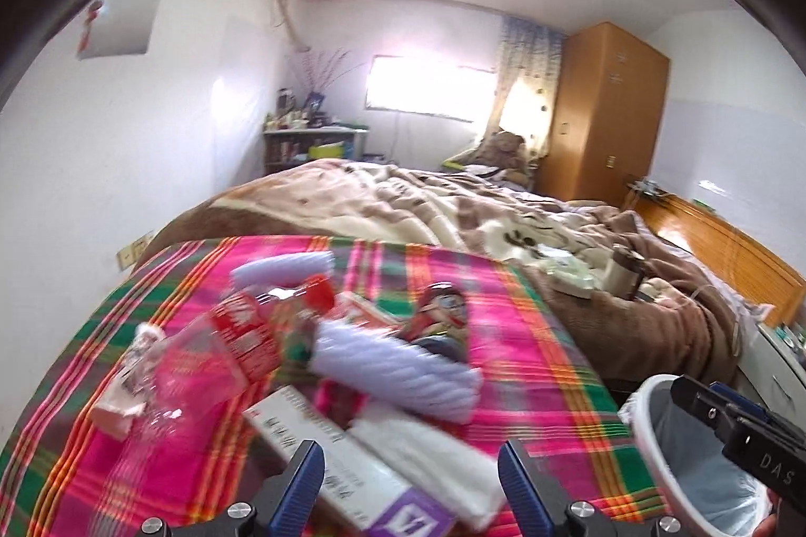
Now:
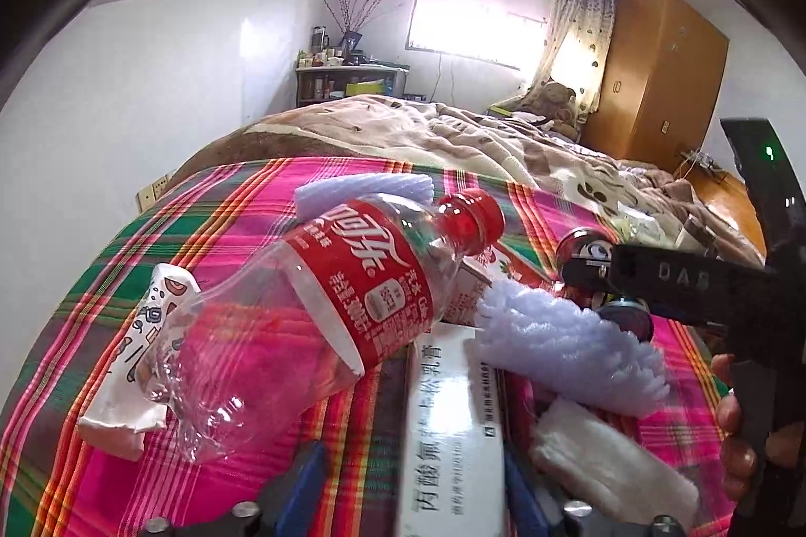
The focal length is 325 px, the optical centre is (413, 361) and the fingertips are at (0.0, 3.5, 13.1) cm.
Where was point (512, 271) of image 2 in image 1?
[360, 320]
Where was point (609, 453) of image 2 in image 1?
[405, 434]
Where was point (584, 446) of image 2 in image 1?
[382, 429]
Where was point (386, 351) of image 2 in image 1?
[255, 369]
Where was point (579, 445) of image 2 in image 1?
[379, 428]
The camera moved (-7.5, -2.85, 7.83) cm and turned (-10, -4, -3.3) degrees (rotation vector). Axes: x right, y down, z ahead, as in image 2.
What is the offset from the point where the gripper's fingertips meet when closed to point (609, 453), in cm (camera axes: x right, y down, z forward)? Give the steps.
Match in image 1: (405, 434)
Lens distortion: too large to triangulate
Depth ≈ 11.4 cm
Right of the camera ≈ 8.2 cm
Down from the camera ≈ 3.8 cm
From the fingertips = (right, down, depth) - fingertips = (8.2, 3.8, 11.4) - (0.0, 3.5, 13.1) = (8.2, 0.3, -1.7) cm
Between the fingers? no
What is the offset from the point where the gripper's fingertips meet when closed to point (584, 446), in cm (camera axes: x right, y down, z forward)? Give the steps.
Match in image 1: (382, 429)
Lens distortion: too large to triangulate
Depth ≈ 11.5 cm
Right of the camera ≈ 6.9 cm
Down from the camera ≈ 3.4 cm
From the fingertips = (right, down, depth) - fingertips = (6.9, 3.4, 11.5) - (0.0, 3.5, 13.1) = (6.9, -0.1, -1.6) cm
Between the fingers? no
